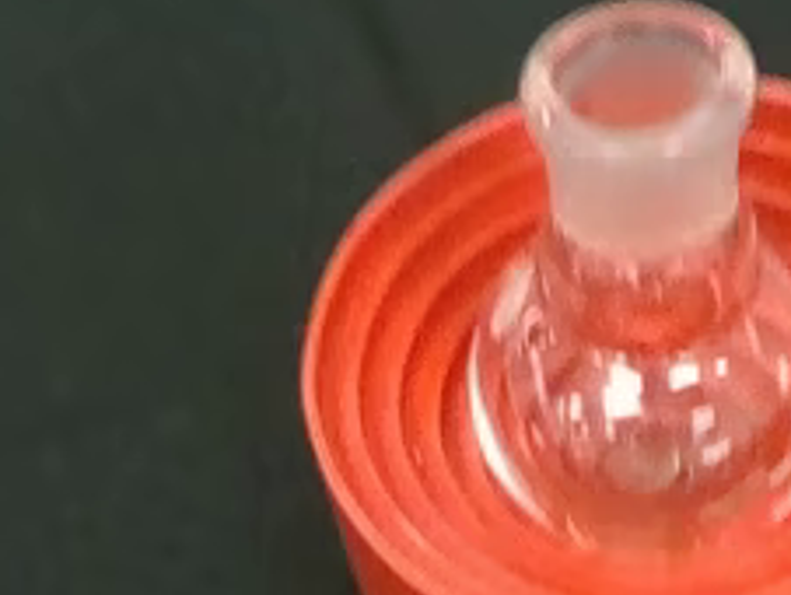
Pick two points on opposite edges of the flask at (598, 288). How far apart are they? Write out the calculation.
Real size ≈ 4.1 cm
Edges: (479, 323), (769, 240)
Apparent size = sqrt((769 - 479)^2 + (323 - 240)^2) = 302 px
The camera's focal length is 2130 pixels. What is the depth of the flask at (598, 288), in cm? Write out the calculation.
Depth = focal length * real size / apparent size = 2130 * 4.1 / 302 = 28.9 cm
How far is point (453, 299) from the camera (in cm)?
30.4
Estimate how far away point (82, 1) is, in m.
0.413
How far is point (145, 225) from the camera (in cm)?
37.6
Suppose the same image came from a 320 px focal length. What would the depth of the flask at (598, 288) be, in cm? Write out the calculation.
Depth = focal length * real size / apparent size = 320 * 4.1 / 302 = 4.3 cm
